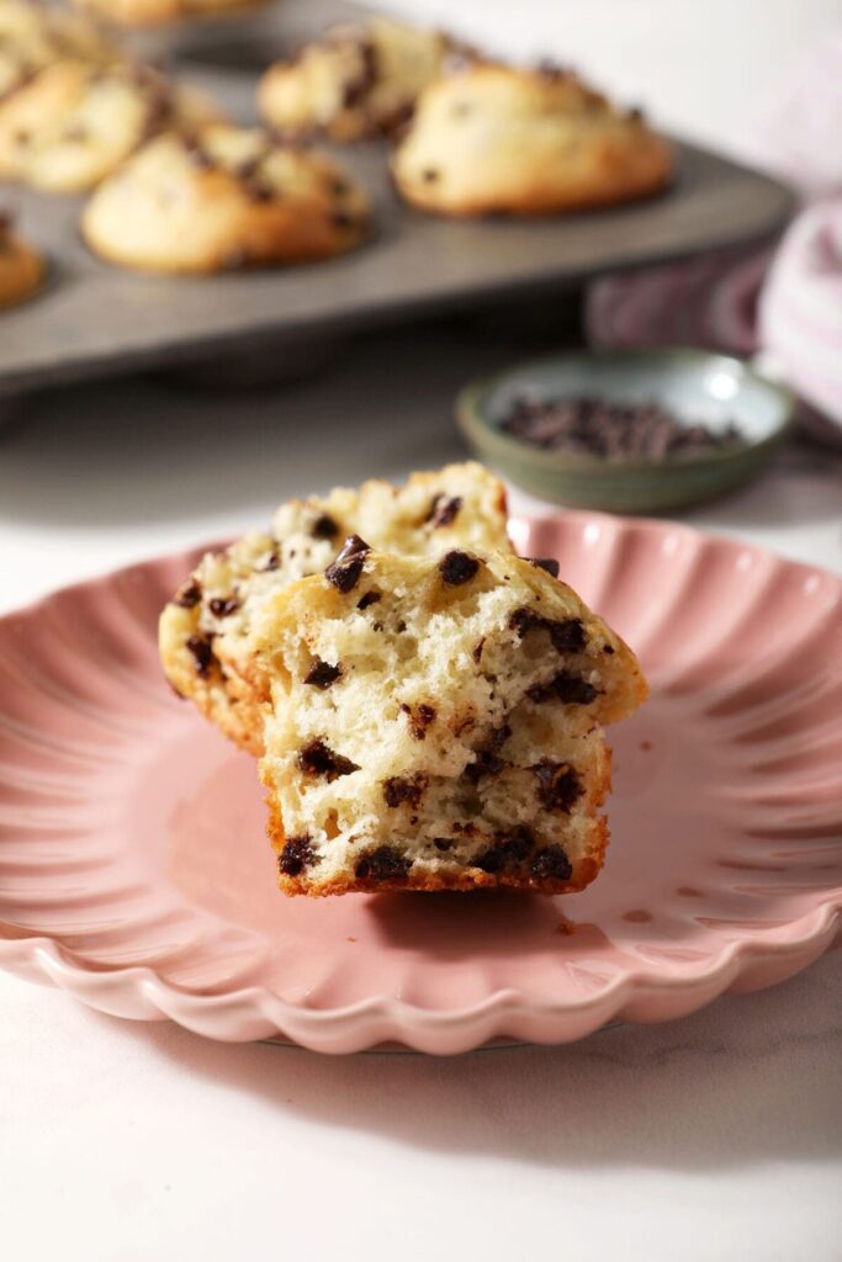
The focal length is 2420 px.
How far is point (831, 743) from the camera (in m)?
0.479
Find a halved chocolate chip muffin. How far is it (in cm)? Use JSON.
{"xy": [439, 726], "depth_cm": 43.8}
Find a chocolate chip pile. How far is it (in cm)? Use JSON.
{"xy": [610, 428], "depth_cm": 62.6}
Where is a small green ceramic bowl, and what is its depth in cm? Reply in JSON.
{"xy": [633, 383], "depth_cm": 65.7}
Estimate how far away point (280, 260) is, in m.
0.674
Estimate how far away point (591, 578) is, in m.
0.529
